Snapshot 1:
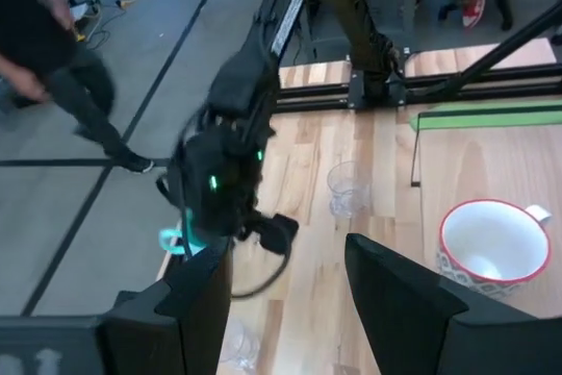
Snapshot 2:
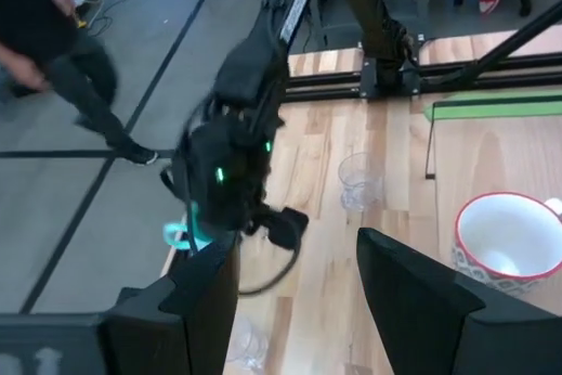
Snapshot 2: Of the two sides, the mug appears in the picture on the right.
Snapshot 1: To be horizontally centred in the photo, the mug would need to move left.
